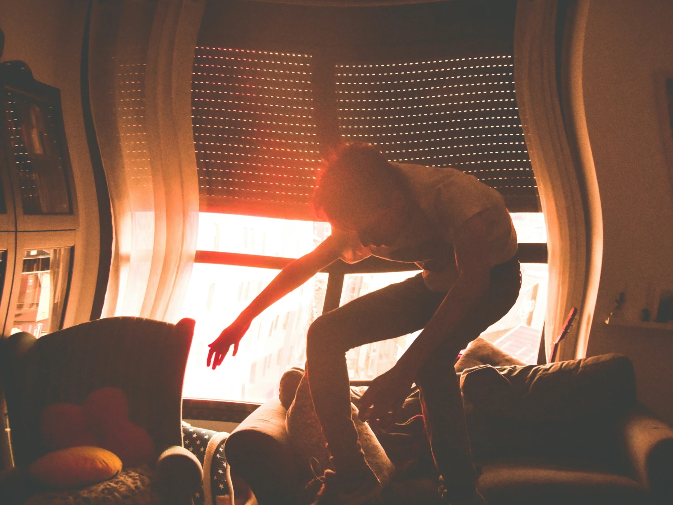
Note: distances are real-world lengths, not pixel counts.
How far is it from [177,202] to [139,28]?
1.01 m

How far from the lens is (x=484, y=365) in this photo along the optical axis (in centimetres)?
242

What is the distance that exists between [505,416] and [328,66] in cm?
222

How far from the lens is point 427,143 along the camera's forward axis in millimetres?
3222

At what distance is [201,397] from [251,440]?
5.27 ft

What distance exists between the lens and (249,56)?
132 inches

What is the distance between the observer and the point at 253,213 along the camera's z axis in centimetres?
343

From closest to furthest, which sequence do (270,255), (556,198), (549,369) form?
(549,369) < (556,198) < (270,255)

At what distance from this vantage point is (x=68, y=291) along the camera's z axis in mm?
2961

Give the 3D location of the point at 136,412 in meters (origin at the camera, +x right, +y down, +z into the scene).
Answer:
(-0.75, 0.61, 2.18)

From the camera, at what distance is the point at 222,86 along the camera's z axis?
3.40 metres

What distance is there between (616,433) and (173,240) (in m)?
2.54

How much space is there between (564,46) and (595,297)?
142 centimetres

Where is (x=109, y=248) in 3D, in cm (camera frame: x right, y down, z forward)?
(-133, -2, 342)

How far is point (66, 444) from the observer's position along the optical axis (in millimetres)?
2050

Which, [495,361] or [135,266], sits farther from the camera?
[135,266]

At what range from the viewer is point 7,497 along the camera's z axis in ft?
5.91

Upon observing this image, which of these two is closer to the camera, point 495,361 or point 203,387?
point 495,361

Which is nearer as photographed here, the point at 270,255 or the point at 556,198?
the point at 556,198

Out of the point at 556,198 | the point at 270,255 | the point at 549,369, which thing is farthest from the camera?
the point at 270,255

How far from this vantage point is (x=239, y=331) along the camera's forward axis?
175 cm

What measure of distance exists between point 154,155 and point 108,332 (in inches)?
52.2

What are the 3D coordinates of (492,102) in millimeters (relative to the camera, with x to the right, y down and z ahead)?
(922, -881, 3093)
